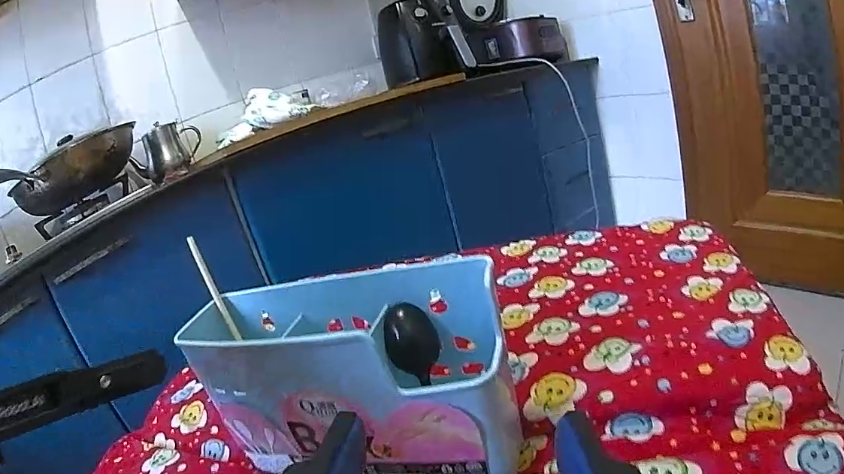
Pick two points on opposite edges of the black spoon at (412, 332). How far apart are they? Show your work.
True size: about 4.0 cm
Endpoints: (412, 303), (412, 375)
Size in pixels = 375 - 303 = 72 px
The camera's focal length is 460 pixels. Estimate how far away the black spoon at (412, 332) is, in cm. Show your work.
Depth = focal length * true size / size in pixels = 460 * 4.0 / 72 = 25.6 cm
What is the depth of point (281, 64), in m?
1.18
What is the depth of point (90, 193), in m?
0.71
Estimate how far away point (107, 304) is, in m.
0.60
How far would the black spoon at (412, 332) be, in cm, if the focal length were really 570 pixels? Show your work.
Depth = focal length * true size / size in pixels = 570 * 4.0 / 72 = 31.7 cm
